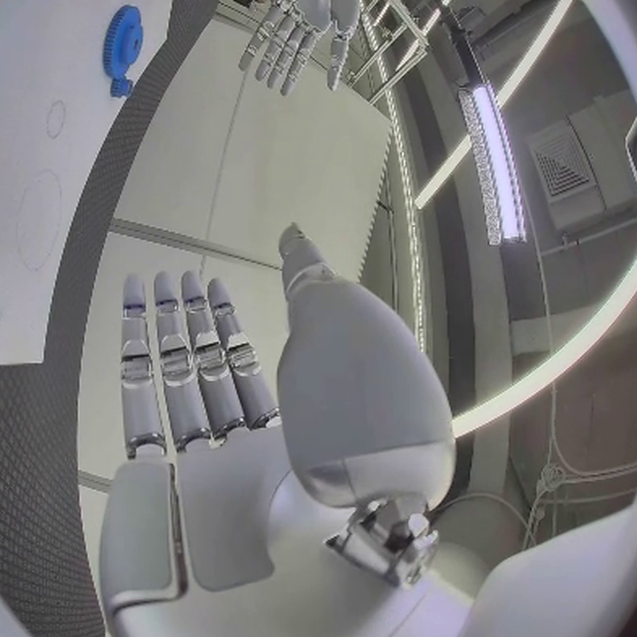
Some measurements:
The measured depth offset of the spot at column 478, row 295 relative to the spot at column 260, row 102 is 0.882 m.
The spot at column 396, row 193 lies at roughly 2.003 m from the camera.
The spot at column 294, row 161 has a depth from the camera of 0.905 m.
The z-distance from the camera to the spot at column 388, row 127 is 1.079 m.
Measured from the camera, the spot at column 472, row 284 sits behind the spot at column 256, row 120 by 0.907 m.
